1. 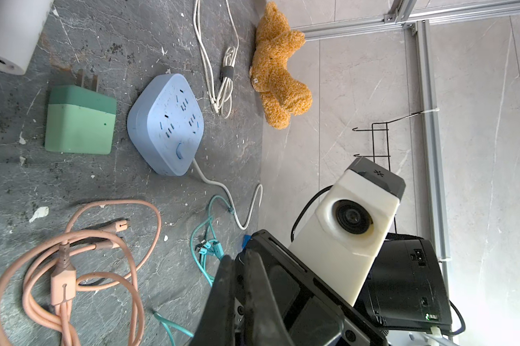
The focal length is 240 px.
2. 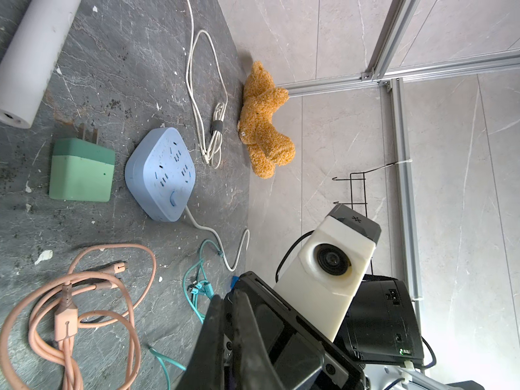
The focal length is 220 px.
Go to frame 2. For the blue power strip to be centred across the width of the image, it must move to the right.
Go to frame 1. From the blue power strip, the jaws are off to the right as seen in the photo.
